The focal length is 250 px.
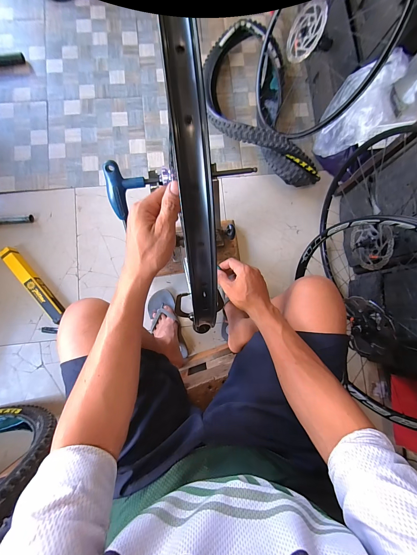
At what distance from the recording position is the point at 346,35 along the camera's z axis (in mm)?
880

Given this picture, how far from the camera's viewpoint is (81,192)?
3.379 ft

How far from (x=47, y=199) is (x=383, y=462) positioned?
1223 millimetres

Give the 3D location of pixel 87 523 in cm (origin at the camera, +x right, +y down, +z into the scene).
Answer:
(-11.3, 23.0, 23.5)

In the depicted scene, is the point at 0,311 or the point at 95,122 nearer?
the point at 0,311

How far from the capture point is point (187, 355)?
95.1 cm

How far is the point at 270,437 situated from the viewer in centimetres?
42.2

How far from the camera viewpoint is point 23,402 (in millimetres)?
904

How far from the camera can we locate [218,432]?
420mm

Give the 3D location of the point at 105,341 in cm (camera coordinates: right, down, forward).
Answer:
(-12.9, 8.0, 31.3)

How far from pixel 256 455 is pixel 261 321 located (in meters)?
0.211

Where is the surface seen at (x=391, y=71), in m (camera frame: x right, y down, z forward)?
(0.518, -0.583, 0.711)

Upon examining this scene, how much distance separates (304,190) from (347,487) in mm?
1025

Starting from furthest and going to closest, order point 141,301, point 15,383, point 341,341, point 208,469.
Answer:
point 15,383, point 341,341, point 208,469, point 141,301

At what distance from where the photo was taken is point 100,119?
1.079 m

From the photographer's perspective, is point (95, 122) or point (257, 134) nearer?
point (257, 134)

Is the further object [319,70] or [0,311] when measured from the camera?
[319,70]

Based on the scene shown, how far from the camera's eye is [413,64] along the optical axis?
0.758 metres

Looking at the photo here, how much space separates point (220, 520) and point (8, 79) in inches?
63.75

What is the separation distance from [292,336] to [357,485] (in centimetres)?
20.5

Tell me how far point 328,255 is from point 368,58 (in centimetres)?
65.0

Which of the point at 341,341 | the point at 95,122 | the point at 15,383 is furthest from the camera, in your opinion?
the point at 95,122

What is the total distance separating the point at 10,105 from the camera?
1.061 metres
